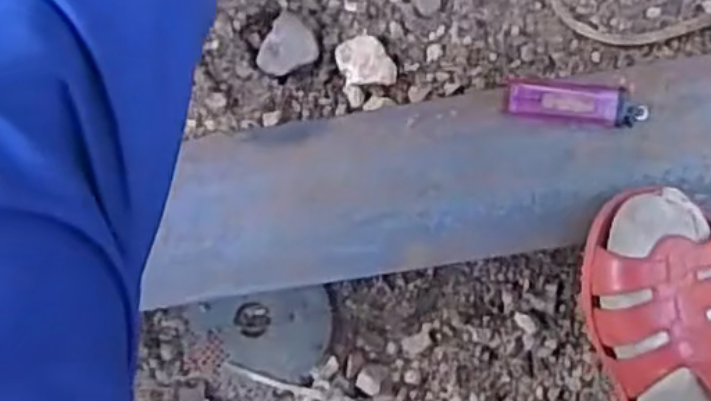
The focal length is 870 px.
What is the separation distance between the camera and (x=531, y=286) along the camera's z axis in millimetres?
613

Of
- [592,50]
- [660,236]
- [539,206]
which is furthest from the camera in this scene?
[592,50]

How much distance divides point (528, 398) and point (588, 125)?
0.23m

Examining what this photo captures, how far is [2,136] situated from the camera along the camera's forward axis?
0.858 feet

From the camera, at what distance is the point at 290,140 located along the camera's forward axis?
0.53m

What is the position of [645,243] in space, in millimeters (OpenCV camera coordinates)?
(156, 23, 460)

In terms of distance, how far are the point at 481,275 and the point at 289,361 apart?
153mm

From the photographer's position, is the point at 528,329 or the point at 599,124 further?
the point at 528,329

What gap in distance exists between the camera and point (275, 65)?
0.61 m

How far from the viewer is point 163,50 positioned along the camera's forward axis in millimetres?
329

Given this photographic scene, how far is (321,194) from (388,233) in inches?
1.85

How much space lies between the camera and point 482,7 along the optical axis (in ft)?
1.92

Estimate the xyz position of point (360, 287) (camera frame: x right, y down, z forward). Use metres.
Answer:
(0.004, 0.064, 0.635)

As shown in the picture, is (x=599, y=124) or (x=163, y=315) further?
(x=163, y=315)

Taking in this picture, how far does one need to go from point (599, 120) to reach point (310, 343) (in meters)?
0.27

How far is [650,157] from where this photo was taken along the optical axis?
1.647 ft

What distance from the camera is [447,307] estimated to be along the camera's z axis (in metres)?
0.63

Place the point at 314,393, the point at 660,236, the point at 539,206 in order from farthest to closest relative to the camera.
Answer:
the point at 314,393 → the point at 539,206 → the point at 660,236

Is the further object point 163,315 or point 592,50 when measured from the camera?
point 163,315

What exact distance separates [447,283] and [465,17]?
189 millimetres

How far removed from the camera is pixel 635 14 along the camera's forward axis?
0.57 metres

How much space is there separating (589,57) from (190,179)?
0.904 ft

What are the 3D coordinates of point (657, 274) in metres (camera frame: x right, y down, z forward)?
(0.164, 0.040, 0.464)
